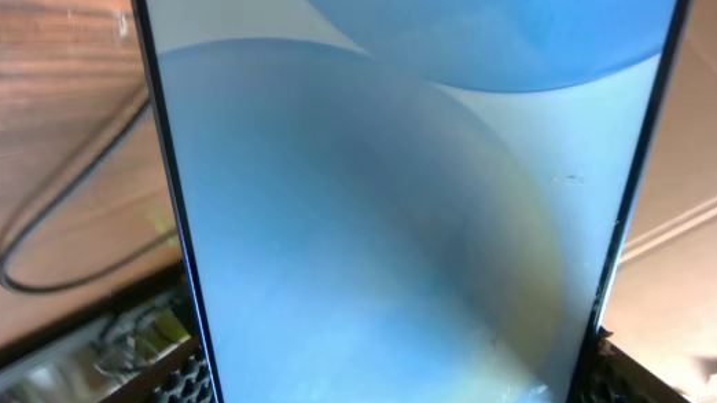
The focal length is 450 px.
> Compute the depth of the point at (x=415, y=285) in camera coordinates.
Roughly 7.8 centimetres from the viewpoint.
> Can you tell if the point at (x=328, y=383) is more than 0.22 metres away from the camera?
nope
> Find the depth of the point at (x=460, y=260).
The point at (x=460, y=260) sits about 7.5 centimetres away.
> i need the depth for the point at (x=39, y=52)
Roughly 16.4 centimetres from the viewpoint.
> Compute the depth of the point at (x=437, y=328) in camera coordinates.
The depth is 8.2 centimetres.
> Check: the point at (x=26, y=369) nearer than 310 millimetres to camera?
nope
